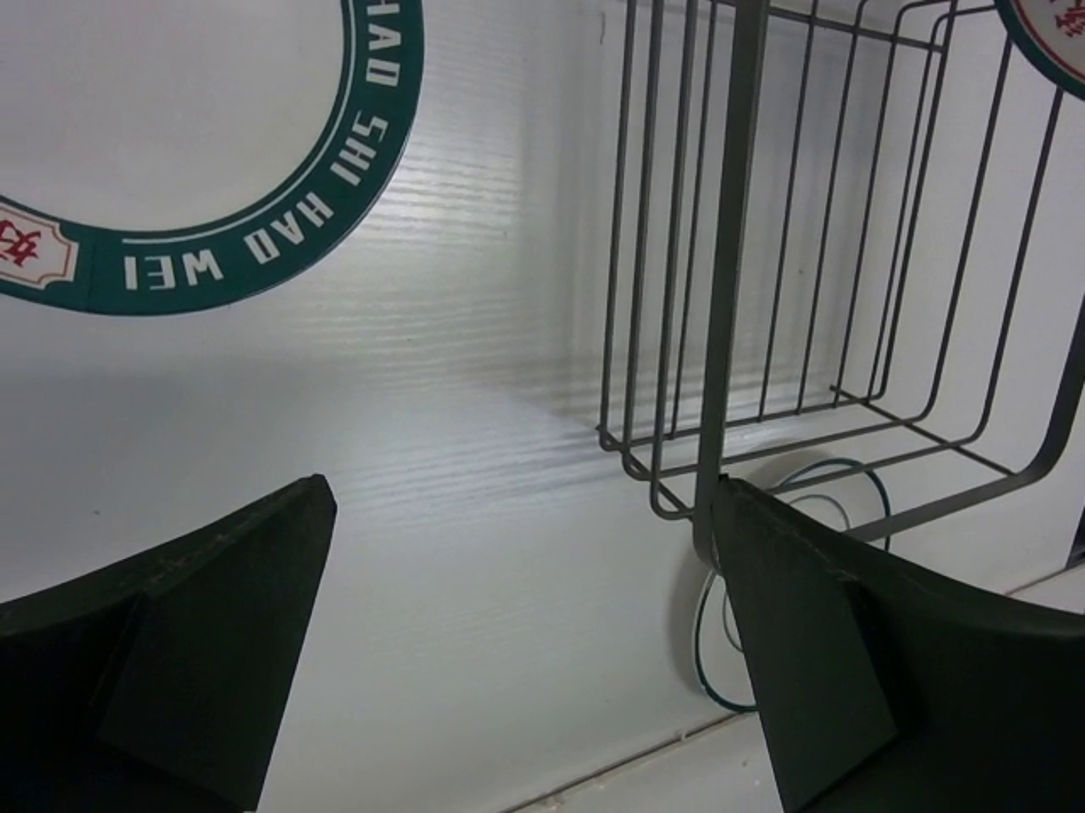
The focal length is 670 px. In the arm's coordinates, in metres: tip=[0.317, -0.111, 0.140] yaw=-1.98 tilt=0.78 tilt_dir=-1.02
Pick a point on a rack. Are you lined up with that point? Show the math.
Rack: at (814, 254)
Going straight down, the gripper lands at: (360, 379)
Gap right in the picture ≈ 0.253 m
Gap up in the picture ≈ 0.043 m
Picture right, in the arm's axes = (cos(yaw), sin(yaw)) = (cos(-1.98), sin(-1.98)) = (-0.398, -0.917)
Picture up, in the arm's axes = (-sin(yaw), cos(yaw)) = (0.917, -0.398)
Move = gap right * picture right + gap up * picture up = 0.253 * (-0.398, -0.917) + 0.043 * (0.917, -0.398) = (-0.061, -0.249) m
New position = tip + move = (0.317, -0.111) + (-0.061, -0.249) = (0.256, -0.360) m
Distance to move = sqrt((-0.061)^2 + (-0.249)^2) = 0.256 m
Lined up (within 0.02 m)? 0.256 >= 0.02, so no
